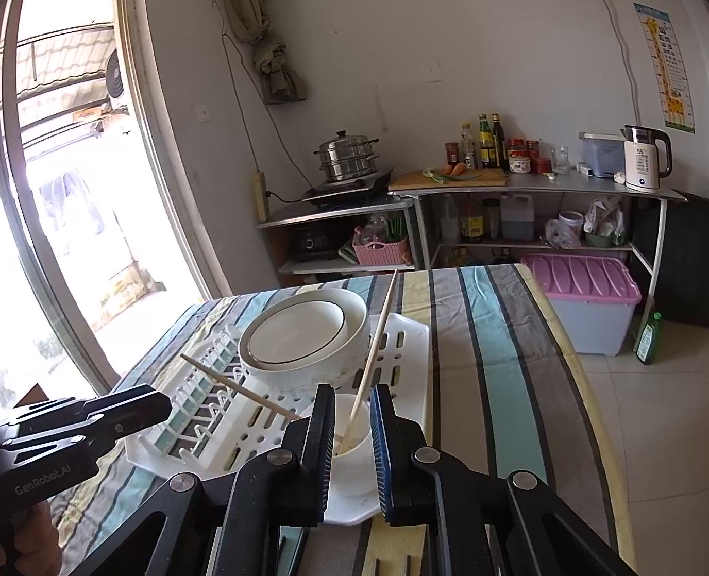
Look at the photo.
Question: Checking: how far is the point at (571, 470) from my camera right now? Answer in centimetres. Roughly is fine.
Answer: Approximately 19 cm.

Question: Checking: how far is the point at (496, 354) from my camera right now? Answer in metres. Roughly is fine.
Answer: Approximately 0.34 m.

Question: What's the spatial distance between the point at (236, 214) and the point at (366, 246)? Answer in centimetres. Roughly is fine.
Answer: Approximately 57 cm.

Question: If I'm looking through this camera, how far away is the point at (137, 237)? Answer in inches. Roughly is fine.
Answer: Approximately 104 in.

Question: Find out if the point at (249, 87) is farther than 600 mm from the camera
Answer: Yes.

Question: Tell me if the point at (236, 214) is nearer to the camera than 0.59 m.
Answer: No.

